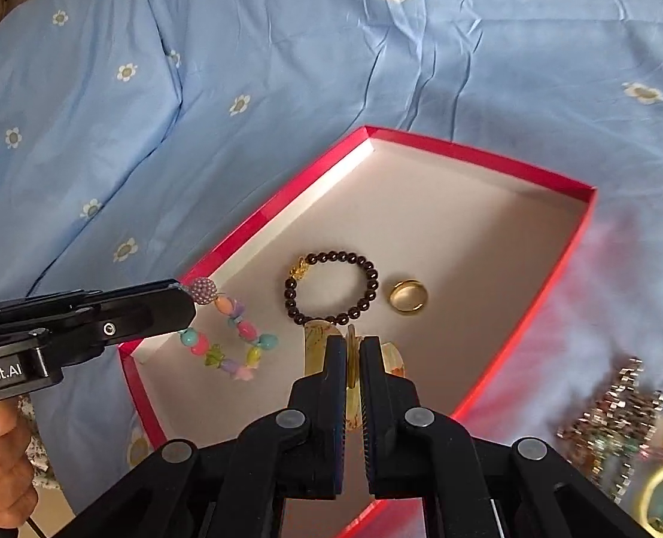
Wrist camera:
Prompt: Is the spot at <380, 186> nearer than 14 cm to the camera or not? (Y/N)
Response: N

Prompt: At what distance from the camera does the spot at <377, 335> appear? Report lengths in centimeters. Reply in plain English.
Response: In this image, the depth of the spot at <377, 335> is roughly 20.9 cm.

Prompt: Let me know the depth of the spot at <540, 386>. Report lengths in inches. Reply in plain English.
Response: The spot at <540, 386> has a depth from the camera of 6.0 in.

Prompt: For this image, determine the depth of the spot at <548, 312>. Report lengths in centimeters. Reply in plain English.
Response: The camera sees the spot at <548, 312> at a depth of 17.4 cm.

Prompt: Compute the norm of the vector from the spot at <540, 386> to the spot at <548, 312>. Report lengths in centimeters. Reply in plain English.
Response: Going straight from the spot at <540, 386> to the spot at <548, 312> covers 4.4 cm.

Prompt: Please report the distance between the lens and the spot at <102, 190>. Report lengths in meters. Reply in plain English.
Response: The spot at <102, 190> has a depth from the camera of 0.609 m.

